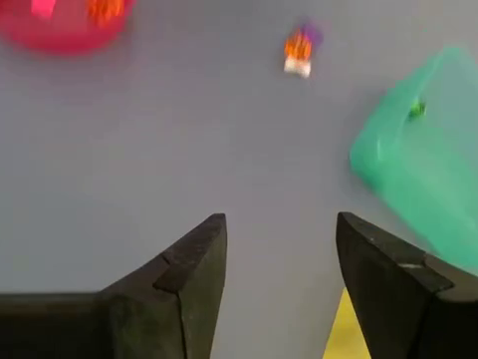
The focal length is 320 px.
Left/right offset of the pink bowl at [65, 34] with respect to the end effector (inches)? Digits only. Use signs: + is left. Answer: 5.2
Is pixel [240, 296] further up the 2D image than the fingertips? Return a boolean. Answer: false
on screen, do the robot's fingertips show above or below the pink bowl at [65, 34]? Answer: below
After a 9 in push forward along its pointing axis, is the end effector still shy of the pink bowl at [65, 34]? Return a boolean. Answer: false
